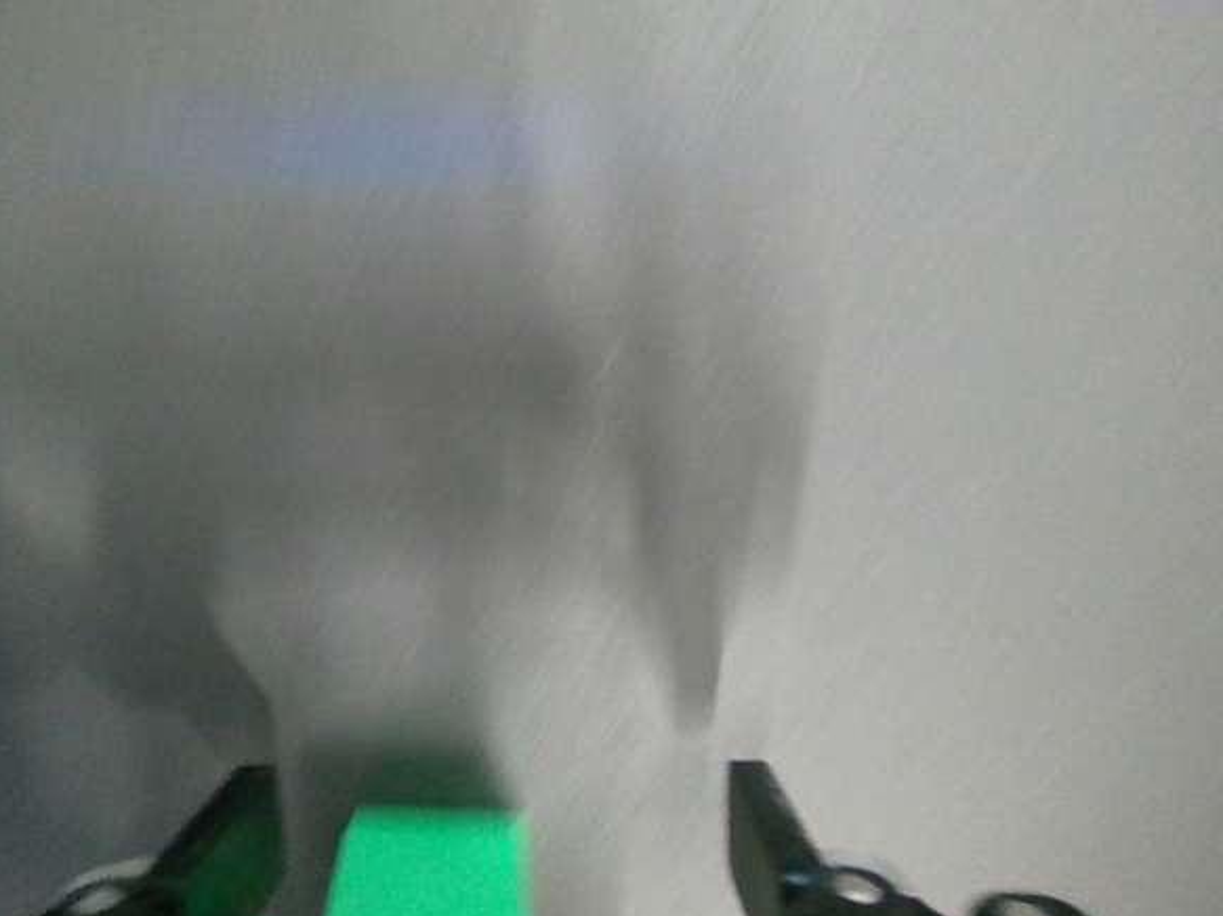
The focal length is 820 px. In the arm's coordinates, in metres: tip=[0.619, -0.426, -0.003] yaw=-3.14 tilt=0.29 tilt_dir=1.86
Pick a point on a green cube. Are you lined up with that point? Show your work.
Green cube: at (425, 904)
Where the gripper would land: (505, 821)
Gap right in the picture ≈ -0.014 m
Gap up in the picture ≈ 0.007 m (as if seen from straight overhead; perspective puts the point's pixel below the landing spot)
Picture right, in the arm's axes = (cos(yaw), sin(yaw)) = (cos(-3.14), sin(-3.14)) = (-1.000, -0.002)
Picture up, in the arm's axes = (-sin(yaw), cos(yaw)) = (0.002, -1.000)
Move = gap right · picture right + gap up · picture up = -0.014 · (-1.000, -0.002) + 0.007 · (0.002, -1.000) = (0.014, -0.007) m
New position = tip + move = (0.619, -0.426) + (0.014, -0.007) = (0.633, -0.433) m
Length of the move = √(0.014² + (-0.007)²) = 0.016 m
Lined up (within 0.02 m)? 0.016 < 0.02, so yes
